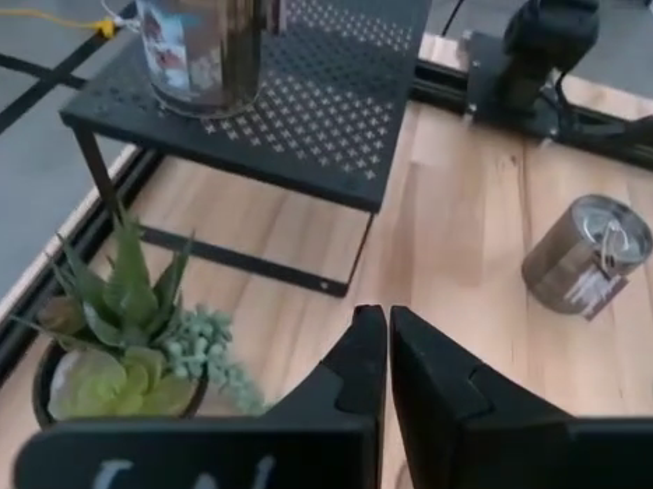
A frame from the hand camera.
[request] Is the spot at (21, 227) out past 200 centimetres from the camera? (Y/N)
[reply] N
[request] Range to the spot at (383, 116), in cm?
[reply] 34.6
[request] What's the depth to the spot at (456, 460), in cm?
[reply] 6.0
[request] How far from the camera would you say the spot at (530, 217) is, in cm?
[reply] 50.2
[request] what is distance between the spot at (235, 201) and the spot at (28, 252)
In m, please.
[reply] 1.159
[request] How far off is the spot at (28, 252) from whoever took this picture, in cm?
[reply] 132.6
